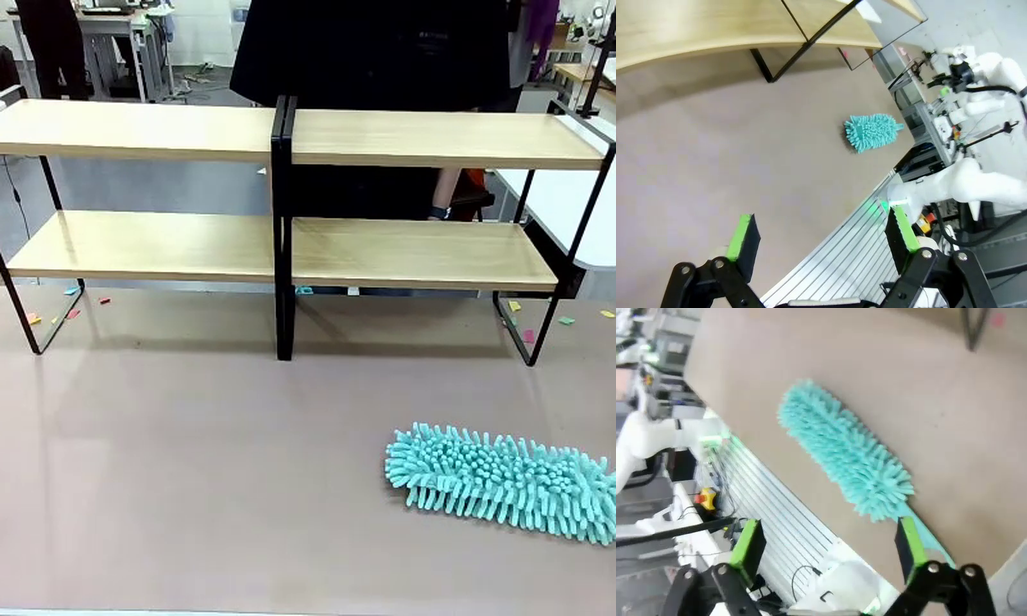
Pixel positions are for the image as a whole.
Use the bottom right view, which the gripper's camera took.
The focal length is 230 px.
1. More than 300 cm between the camera and the spot at pixel (687,556)? Write 1 for yes and 0 for no.
0
2. I wonder if the spot at pixel (842,570) is further away from the camera than the duster at (843,458). Write 1 for yes and 0 for no.
1
3. What's the distance from my viewpoint to the spot at pixel (952,556)? In centimeters, please. Roughly is fine.
Approximately 30 cm.
4. What's the camera's distance to the spot at pixel (707,360)? In centimeters, please. Roughly is fine.
Approximately 70 cm.
5. Could you tell me how far apart the spot at pixel (925,340) and the duster at (843,458) really are? In centimeters, please. Roughly is fine.
Approximately 23 cm.
6. What depth does the camera see the spot at pixel (706,558) at? In centimeters, please. Roughly is fine.
Approximately 90 cm.
